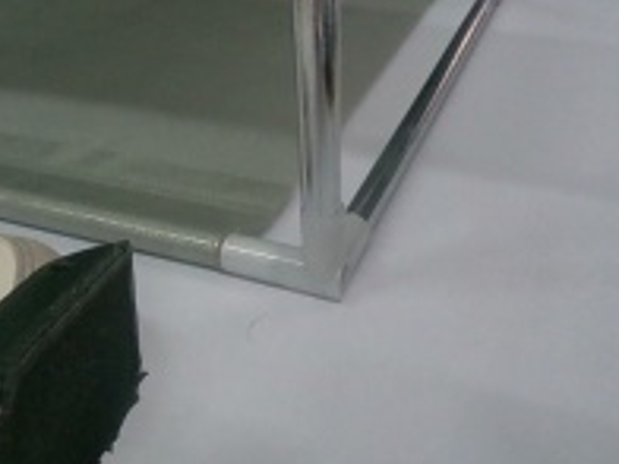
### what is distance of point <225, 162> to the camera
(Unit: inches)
9.6

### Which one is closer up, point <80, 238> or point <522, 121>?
point <80, 238>

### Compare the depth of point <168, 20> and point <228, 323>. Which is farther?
point <168, 20>

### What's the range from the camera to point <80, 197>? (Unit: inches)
8.8

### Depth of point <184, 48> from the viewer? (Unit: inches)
13.0

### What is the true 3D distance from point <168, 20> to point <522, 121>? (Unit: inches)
7.7

